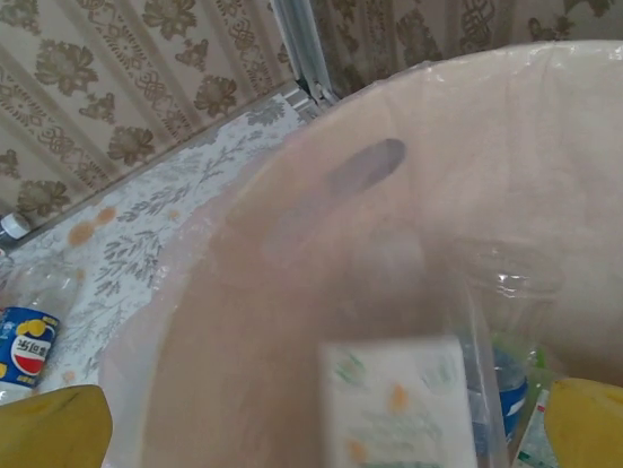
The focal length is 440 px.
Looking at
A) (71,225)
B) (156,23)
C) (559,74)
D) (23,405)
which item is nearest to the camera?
(23,405)

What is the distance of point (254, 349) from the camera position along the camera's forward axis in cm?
19.0

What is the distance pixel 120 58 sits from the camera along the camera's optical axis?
54.7 cm

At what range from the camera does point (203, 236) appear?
0.158m

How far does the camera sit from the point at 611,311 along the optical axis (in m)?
0.265

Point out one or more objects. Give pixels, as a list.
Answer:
- blurred white-labelled bottle (403, 427)

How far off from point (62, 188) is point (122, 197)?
0.300 feet

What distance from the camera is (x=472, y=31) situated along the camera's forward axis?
32.0 centimetres

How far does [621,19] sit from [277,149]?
0.190 m

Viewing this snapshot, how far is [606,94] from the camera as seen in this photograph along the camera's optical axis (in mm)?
176

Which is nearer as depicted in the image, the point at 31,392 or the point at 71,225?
the point at 31,392

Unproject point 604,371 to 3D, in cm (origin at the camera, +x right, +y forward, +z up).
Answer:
(20.1, 29.5, -9.4)

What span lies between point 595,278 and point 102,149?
1.983ft

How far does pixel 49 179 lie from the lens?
2.000 ft

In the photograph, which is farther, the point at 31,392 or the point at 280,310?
the point at 31,392

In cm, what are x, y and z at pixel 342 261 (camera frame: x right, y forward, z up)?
(1.7, 24.1, -1.5)

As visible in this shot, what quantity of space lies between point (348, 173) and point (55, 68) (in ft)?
1.569

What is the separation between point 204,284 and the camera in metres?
0.158
